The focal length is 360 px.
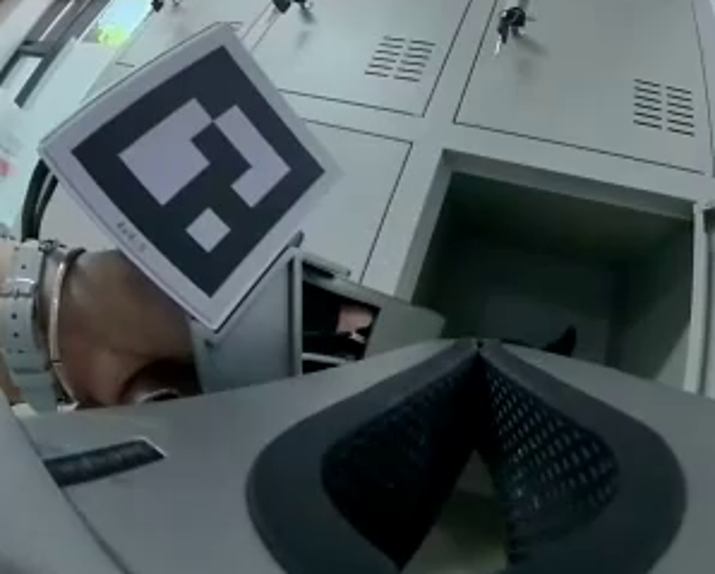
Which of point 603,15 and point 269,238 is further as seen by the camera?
point 603,15

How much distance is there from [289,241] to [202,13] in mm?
574

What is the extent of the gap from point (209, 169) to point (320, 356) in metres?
0.070

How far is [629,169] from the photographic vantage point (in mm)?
243

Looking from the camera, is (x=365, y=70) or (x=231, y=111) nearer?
(x=231, y=111)

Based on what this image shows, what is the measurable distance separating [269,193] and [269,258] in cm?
1.8

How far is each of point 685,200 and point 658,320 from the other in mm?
211

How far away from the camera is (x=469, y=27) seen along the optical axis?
0.316 meters

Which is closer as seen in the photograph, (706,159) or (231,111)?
(231,111)

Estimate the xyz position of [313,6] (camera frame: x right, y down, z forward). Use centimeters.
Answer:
(-8.4, -35.3, 39.5)

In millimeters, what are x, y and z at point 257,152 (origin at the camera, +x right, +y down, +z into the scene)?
(-30, -36, 103)

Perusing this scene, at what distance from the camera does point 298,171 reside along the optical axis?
110 mm

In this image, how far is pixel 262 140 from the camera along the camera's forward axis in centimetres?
10.3

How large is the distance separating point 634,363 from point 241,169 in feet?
1.801

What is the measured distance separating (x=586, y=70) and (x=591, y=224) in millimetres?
177

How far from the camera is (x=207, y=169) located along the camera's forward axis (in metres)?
0.096

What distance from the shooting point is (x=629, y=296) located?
495 mm

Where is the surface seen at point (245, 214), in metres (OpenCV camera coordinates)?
(-0.031, -0.018, 0.104)

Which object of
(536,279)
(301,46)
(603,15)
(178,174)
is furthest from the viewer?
(536,279)

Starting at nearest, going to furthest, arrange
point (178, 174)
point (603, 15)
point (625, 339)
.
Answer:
point (178, 174)
point (603, 15)
point (625, 339)

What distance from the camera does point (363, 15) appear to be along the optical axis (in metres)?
0.365

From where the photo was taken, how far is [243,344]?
0.113 meters

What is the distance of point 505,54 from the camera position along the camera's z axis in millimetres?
298
